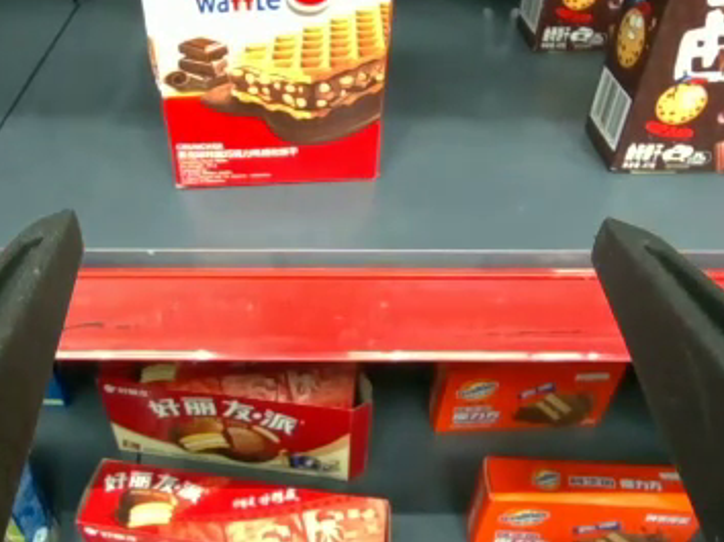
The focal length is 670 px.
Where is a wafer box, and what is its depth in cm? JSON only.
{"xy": [266, 31], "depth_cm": 28.5}
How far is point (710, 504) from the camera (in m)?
0.088
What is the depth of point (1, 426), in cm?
8.5
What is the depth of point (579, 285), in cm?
29.9
